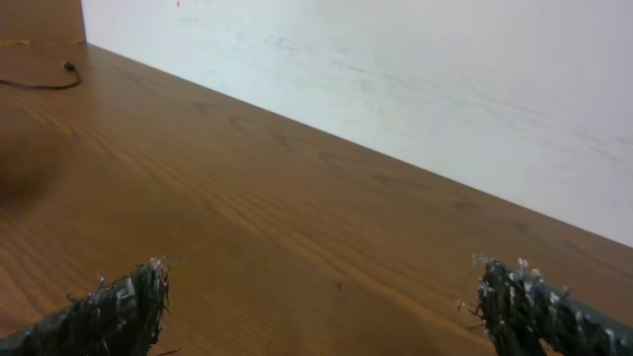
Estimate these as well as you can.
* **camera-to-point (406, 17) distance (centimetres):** 52.8
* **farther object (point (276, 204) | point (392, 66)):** point (392, 66)
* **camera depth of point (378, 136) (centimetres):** 62.6
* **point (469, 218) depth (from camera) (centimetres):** 48.8
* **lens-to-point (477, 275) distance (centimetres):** 37.9
